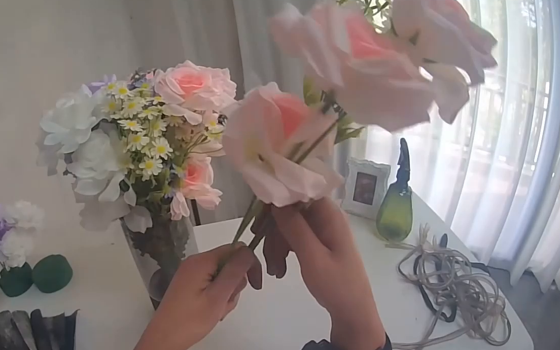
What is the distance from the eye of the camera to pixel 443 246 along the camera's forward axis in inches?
24.54

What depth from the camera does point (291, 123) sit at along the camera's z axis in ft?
0.576

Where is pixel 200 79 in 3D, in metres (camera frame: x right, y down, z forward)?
(-0.078, -0.102, 0.309)

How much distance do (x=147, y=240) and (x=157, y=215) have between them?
4.2 centimetres

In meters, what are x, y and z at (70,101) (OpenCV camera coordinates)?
(-0.191, -0.079, 0.242)

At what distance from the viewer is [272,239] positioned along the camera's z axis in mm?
270

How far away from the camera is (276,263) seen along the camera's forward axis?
269mm

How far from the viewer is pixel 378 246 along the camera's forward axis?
640mm

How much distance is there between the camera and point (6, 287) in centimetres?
46.3

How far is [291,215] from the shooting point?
0.785ft

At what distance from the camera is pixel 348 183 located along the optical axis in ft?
2.490

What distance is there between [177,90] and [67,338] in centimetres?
46.5

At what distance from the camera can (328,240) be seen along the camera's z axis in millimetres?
234

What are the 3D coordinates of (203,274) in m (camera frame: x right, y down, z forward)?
(-0.062, 0.082, 0.241)
